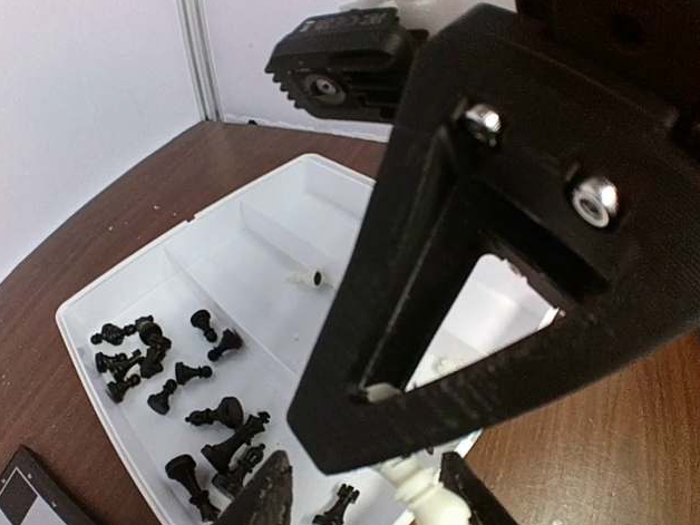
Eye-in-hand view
What's farther from the viewpoint: the surface at (184, 483) or the surface at (465, 318)?
Answer: surface at (465, 318)
Please tell me the depth of the surface at (511, 287) as seen from the camera. I need it in centimeters. Roughly is fine. Just the number.
Answer: 27
the surface at (220, 221) or the surface at (323, 425) nearer to camera
Answer: surface at (323, 425)
